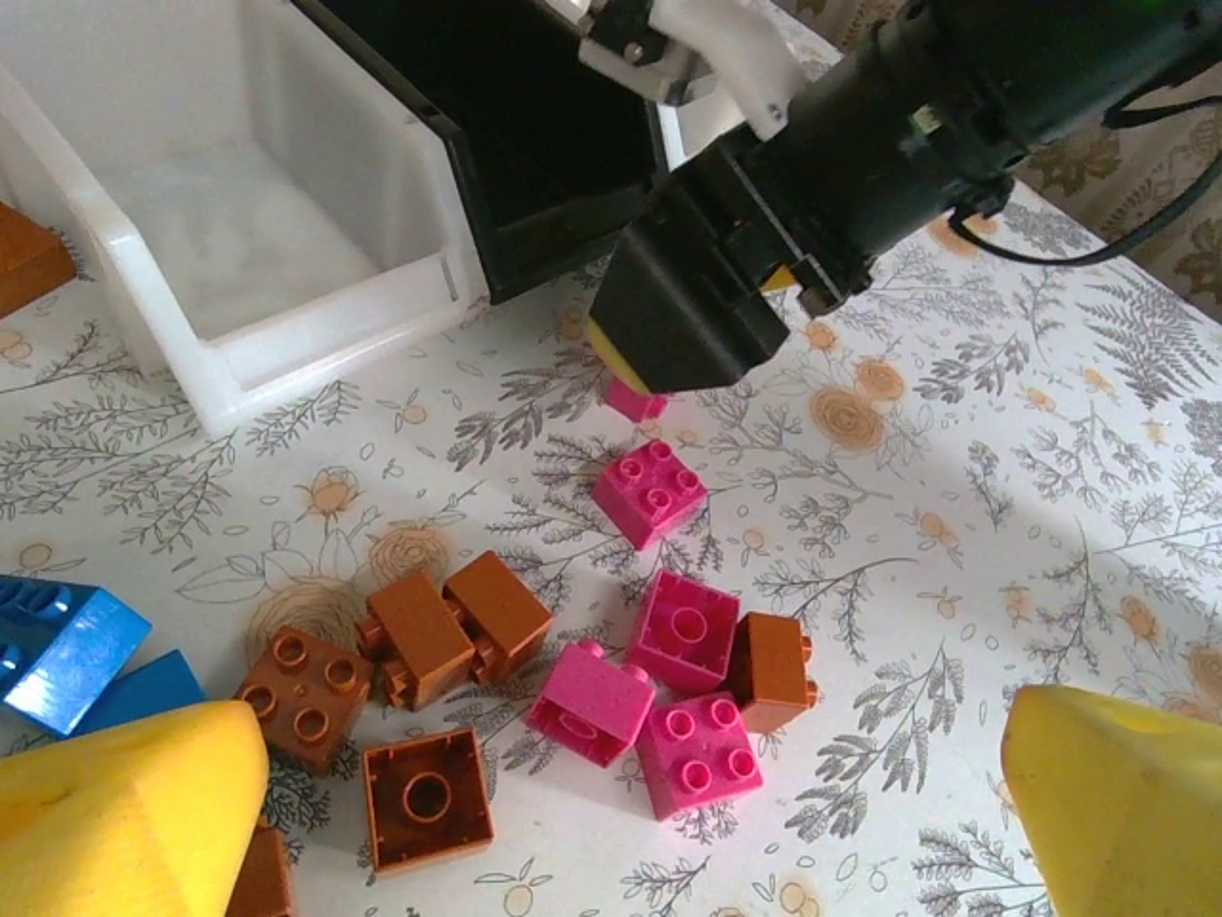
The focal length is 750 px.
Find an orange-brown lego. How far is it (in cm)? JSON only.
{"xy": [308, 686], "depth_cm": 21.5}
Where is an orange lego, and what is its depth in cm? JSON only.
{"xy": [409, 631], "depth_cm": 22.0}
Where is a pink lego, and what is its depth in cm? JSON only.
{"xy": [592, 705], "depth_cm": 22.2}
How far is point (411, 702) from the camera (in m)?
0.227
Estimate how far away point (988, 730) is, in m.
0.288
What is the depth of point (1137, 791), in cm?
7.1
